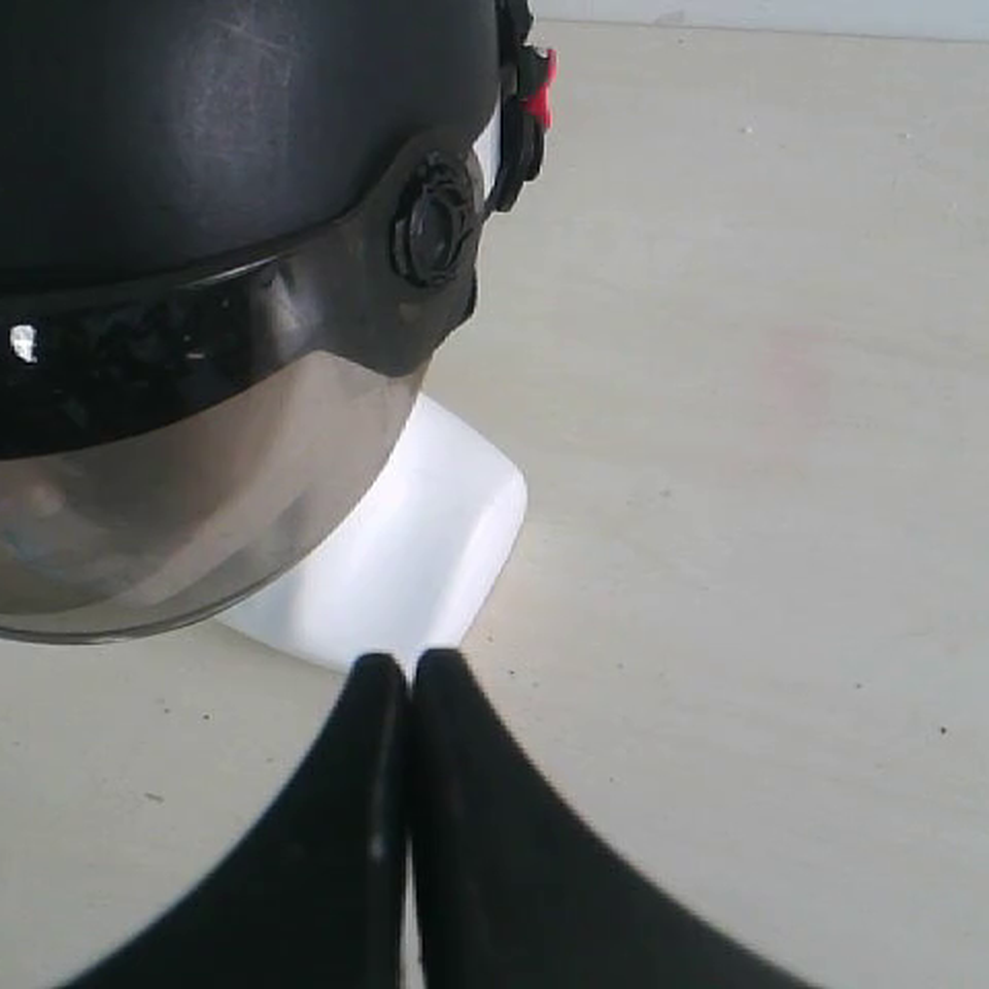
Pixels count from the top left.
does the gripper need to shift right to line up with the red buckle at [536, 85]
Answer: yes
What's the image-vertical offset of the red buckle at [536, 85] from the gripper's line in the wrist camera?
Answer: Just 2.6 inches up.
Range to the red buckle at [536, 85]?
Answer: Roughly 13.2 inches.
